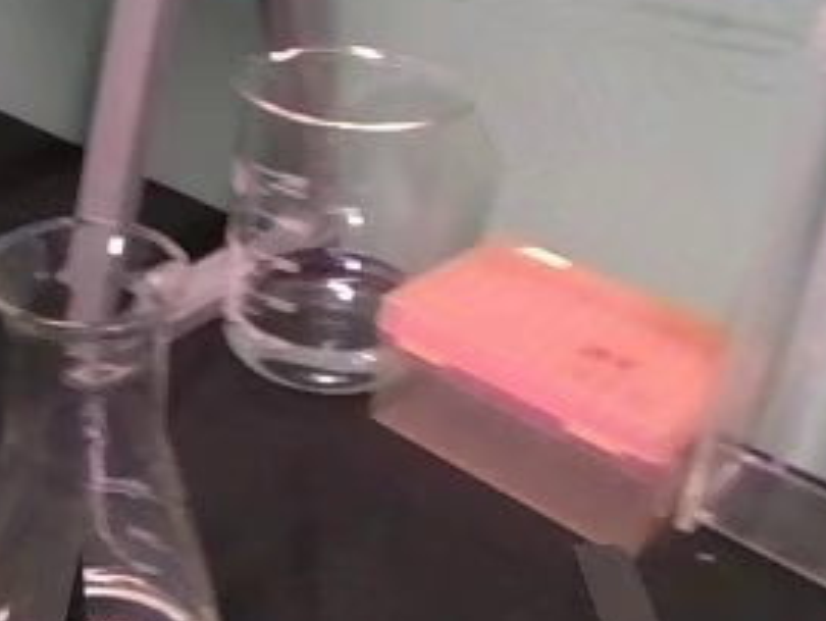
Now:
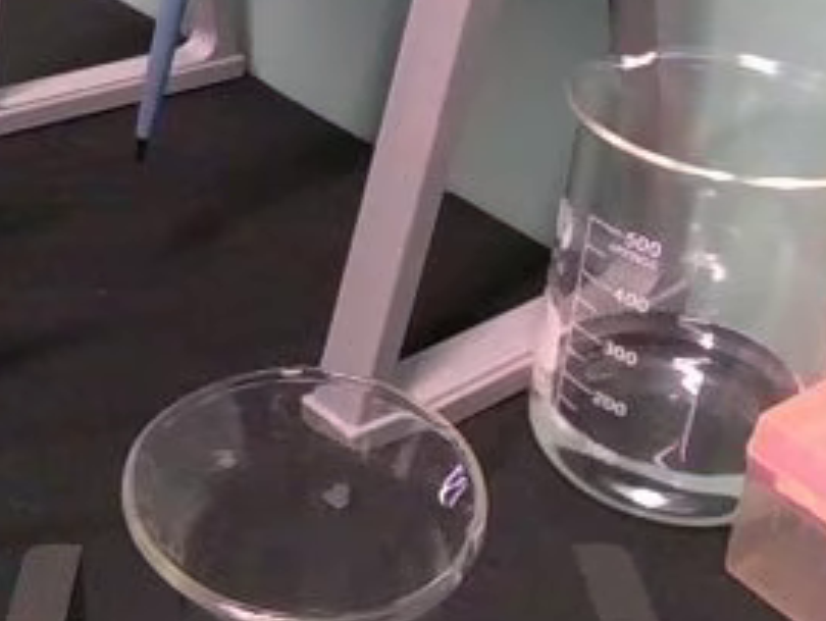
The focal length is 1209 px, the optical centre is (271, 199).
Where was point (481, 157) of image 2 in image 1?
[170, 150]
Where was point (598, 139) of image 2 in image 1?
[259, 109]
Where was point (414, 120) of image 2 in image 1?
[122, 103]
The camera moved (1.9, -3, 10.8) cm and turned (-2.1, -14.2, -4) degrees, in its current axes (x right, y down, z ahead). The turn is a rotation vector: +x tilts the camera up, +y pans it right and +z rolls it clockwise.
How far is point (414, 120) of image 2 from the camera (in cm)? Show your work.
Match in image 1: (122, 103)
Lens distortion: small
Corrected for the turn = (122, 103) rotated by (2.1, 14.2, 4) degrees = (432, 58)
Disparity in y = 58 - 120 = -62 px
Pixels from centre = 58 - 199 = -141 px
Depth = (focal length * move down - pixels from centre * move ahead) / disparity = (1209 * (-3) - (-141) * 10.8) / (-62) = (-3627 - (-1522.8)) / (-62) = -2104.2 / (-62) = 33.9 cm
